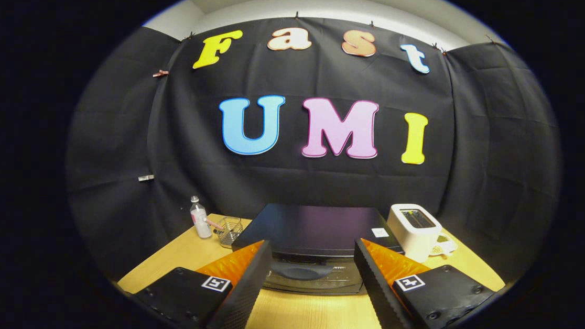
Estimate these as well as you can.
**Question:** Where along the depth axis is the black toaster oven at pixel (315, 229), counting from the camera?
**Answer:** 334 mm.

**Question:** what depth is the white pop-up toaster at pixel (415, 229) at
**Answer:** 327 mm.

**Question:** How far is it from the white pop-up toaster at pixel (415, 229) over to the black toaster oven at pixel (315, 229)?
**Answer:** 267 mm.

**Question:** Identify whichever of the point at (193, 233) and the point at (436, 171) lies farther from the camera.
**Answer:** The point at (436, 171).

